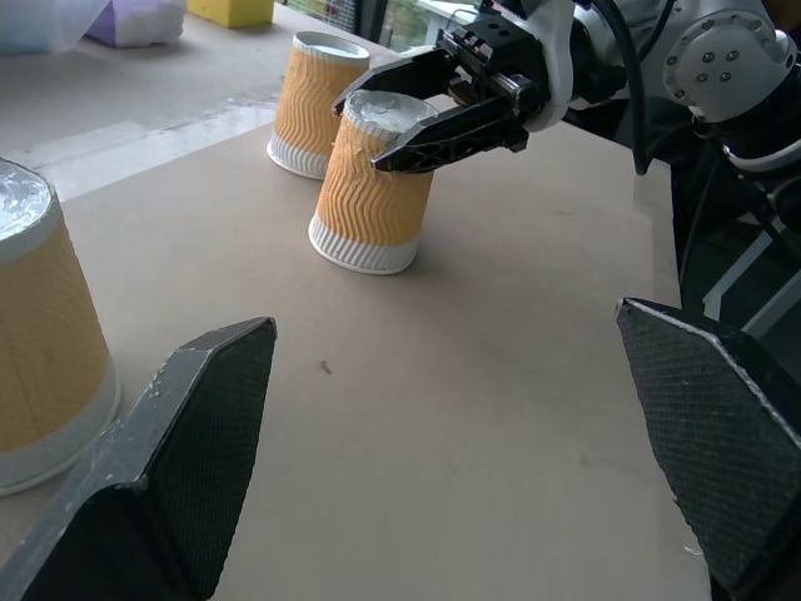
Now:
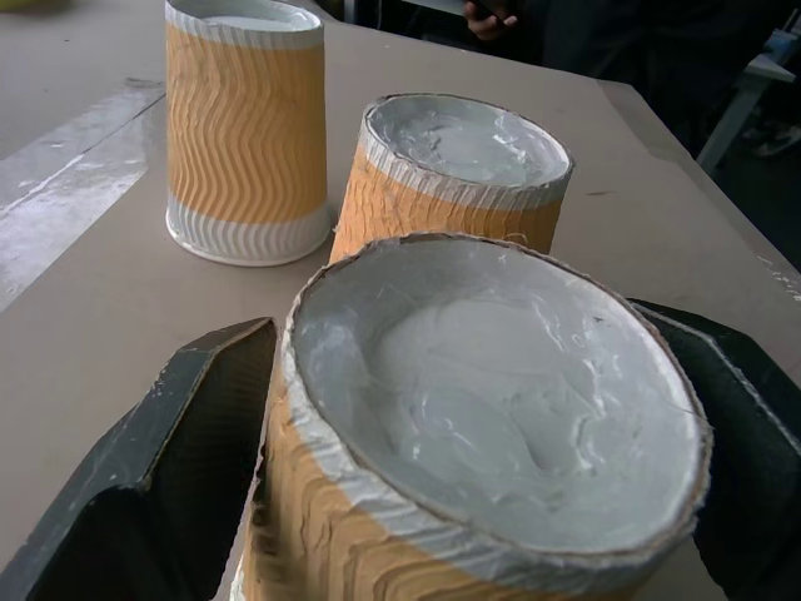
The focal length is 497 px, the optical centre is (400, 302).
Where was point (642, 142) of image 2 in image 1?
[633, 198]
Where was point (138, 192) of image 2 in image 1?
[260, 130]
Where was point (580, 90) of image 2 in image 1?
[614, 157]
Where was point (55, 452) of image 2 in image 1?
[183, 204]
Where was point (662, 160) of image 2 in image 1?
[638, 212]
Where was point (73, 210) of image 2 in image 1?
[225, 130]
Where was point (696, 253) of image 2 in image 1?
[601, 259]
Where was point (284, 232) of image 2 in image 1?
[322, 161]
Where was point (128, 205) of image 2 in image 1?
[252, 135]
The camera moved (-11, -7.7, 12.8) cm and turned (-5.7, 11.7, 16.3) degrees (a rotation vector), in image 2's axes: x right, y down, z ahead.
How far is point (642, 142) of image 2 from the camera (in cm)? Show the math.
Match in image 1: (633, 198)
Lens distortion: small
Corrected for the turn = (633, 198) rotated by (5.7, -11.7, -16.3) degrees = (482, 108)
Shift in x = 482 − 642 = -160 px
Pixels from centre = 482 − 400 = 82 px
Depth = (focal length × move right − pixels from centre × move ahead) ÷ shift = (497 × (-11) − 82 × 12.8) ÷ (-160) = (-5467 − 1049.6) ÷ (-160) = -6516.6 ÷ (-160) = 40.7 cm
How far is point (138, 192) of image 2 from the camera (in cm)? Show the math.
Match in image 1: (260, 130)
Lens distortion: small
Corrected for the turn = (260, 130) rotated by (5.7, -11.7, -16.3) degrees = (77, 122)
Shift in y = 122 − 192 = -70 px
Pixels from centre = 122 − 302 = -180 px
Depth = (focal length × move down − pixels from centre × move ahead) ÷ shift = (497 × (-7.7) − (-180) × 12.8) ÷ (-70) = (-3826.9 − (-2304)) ÷ (-70) = -1522.9 ÷ (-70) = 21.8 cm
